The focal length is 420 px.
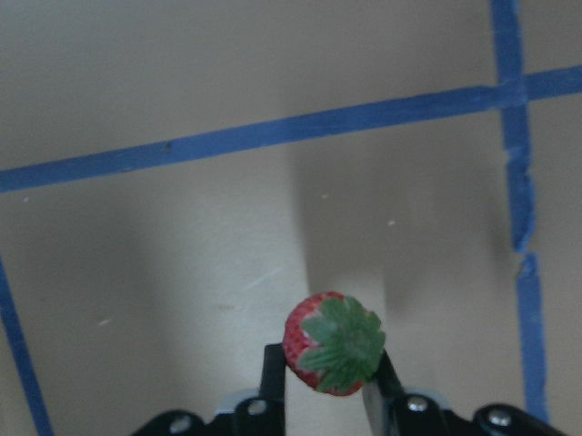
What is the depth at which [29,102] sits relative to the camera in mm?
182

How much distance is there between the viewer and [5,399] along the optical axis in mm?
216

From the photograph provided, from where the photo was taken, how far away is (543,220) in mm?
165

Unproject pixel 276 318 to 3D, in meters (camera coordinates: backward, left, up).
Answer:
(-0.187, 0.007, -0.044)

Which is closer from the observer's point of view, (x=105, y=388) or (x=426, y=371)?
(x=426, y=371)

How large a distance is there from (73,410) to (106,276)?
0.077 m

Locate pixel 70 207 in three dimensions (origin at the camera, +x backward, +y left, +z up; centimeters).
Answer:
(-19.0, 10.0, 0.5)

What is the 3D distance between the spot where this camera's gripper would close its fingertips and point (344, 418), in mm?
48

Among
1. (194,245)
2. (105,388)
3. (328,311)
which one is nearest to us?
(328,311)

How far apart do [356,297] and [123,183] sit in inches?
4.44

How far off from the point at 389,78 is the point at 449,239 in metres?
0.068

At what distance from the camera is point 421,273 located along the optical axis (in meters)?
0.175

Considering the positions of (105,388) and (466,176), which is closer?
(466,176)

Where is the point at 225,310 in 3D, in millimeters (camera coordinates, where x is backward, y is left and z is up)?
(-190, 30, -41)

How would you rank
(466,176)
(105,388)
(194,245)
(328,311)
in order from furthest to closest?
1. (105,388)
2. (194,245)
3. (466,176)
4. (328,311)

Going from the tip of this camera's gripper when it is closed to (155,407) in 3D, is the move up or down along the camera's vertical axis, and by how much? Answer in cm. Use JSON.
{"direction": "down", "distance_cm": 3.4}

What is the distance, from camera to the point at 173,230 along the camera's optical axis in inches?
7.30

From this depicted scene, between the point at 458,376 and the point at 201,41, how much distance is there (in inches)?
6.96

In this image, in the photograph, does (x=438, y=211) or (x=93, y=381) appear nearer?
(x=438, y=211)

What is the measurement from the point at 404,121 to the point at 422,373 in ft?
0.355

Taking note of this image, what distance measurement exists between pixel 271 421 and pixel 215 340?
9.1cm

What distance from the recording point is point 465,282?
174 mm

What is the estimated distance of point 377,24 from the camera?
159 mm

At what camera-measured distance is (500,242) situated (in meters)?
0.169

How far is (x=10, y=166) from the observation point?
190 millimetres

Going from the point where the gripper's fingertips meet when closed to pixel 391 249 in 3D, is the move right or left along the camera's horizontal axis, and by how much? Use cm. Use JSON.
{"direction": "right", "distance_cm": 2.9}

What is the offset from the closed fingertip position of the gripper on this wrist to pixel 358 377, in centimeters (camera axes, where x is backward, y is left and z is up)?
(2.7, -0.9, 0.8)
